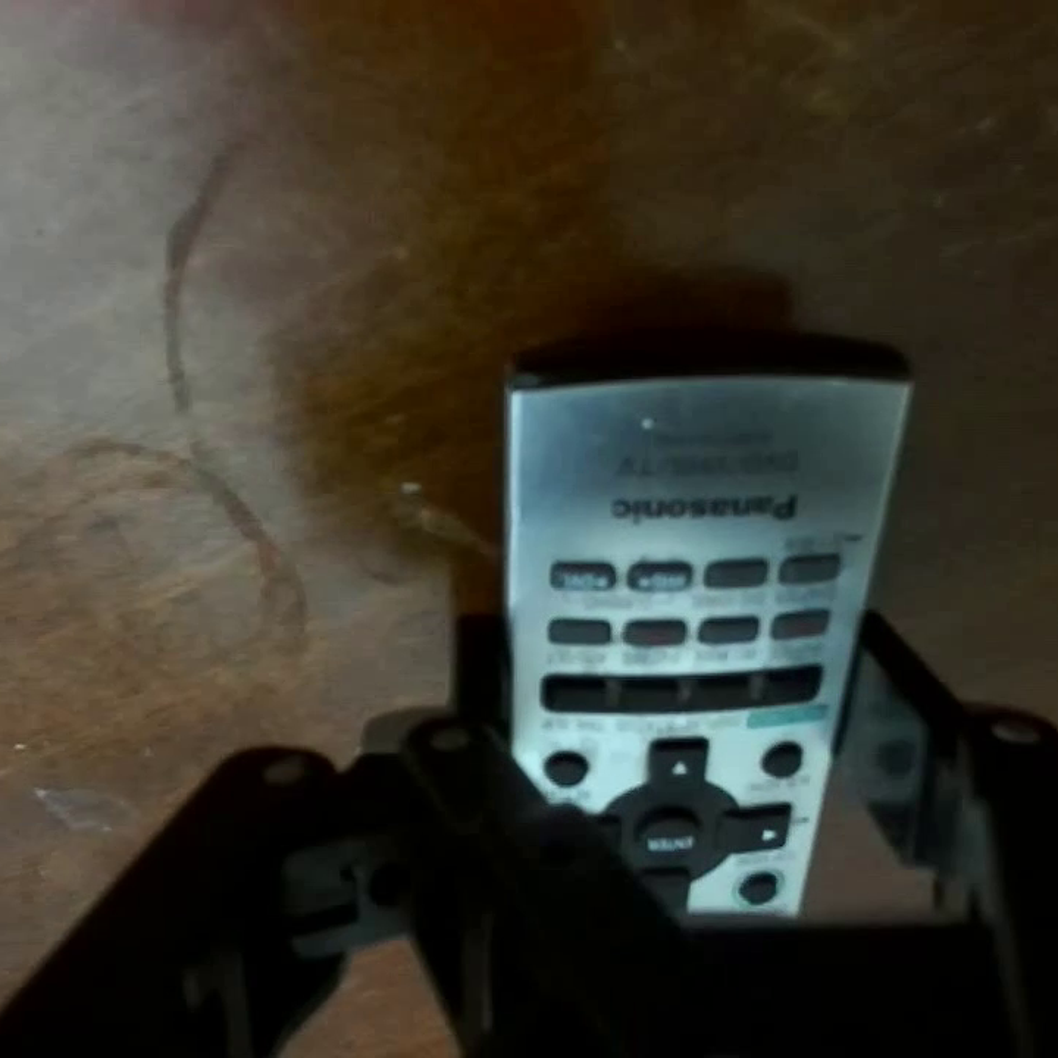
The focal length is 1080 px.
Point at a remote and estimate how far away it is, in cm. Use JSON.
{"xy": [700, 443], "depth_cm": 13.7}
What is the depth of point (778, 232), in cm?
15.7
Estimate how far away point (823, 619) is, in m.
0.15
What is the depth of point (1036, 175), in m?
0.16
